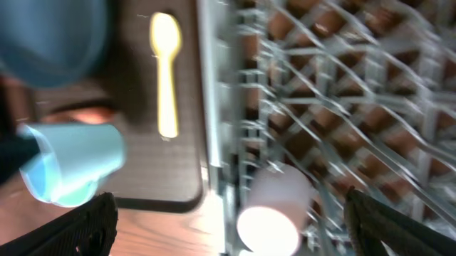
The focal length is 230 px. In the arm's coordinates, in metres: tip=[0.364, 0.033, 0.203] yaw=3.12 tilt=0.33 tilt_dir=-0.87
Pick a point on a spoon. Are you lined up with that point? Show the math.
Spoon: at (165, 29)
Going straight down, the gripper lands at: (261, 126)
Offset right in the image ≈ -0.124 m
Offset up in the image ≈ 0.118 m
Image right, in the arm's axes = (cos(yaw), sin(yaw)) = (cos(3.12), sin(3.12)) = (-1.000, 0.022)
Image up, in the arm's axes = (-sin(yaw), cos(yaw)) = (-0.022, -1.000)
Move = offset right * image right + offset up * image up = -0.124 * (-1.000, 0.022) + 0.118 * (-0.022, -1.000) = (0.121, -0.121) m
Goal = tip + move = (0.364, 0.033) + (0.121, -0.121) = (0.485, -0.088) m
Distance to move = sqrt(0.121^2 + (-0.121)^2) = 0.171 m
Lined up (within 0.02 m)? 0.171 >= 0.02, so no
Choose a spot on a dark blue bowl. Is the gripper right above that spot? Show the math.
Dark blue bowl: at (53, 29)
Going straight down, the gripper lands at: (261, 126)
Offset right in the image ≈ -0.309 m
Offset up in the image ≈ 0.129 m
Image right, in the arm's axes = (cos(yaw), sin(yaw)) = (cos(3.12), sin(3.12)) = (-1.000, 0.022)
Image up, in the arm's axes = (-sin(yaw), cos(yaw)) = (-0.022, -1.000)
Move = offset right * image right + offset up * image up = -0.309 * (-1.000, 0.022) + 0.129 * (-0.022, -1.000) = (0.306, -0.136) m
Goal = tip + move = (0.364, 0.033) + (0.306, -0.136) = (0.670, -0.103) m
Distance to move = sqrt(0.306^2 + (-0.136)^2) = 0.335 m
Lined up (within 0.02 m)? 0.335 >= 0.02, so no
